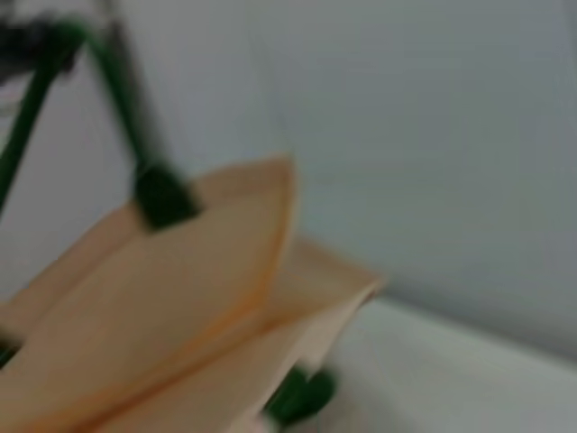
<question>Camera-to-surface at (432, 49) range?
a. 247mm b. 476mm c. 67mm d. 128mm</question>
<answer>b</answer>
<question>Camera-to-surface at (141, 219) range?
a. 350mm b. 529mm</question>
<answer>a</answer>
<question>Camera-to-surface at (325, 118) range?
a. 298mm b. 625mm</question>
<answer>b</answer>
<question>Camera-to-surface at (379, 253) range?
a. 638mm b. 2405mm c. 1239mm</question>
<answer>a</answer>
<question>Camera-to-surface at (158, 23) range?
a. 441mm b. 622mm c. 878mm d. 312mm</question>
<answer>c</answer>
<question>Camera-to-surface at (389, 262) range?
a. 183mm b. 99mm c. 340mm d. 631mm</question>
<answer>d</answer>
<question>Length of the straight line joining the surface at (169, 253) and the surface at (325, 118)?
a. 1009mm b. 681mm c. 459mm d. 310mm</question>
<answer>d</answer>
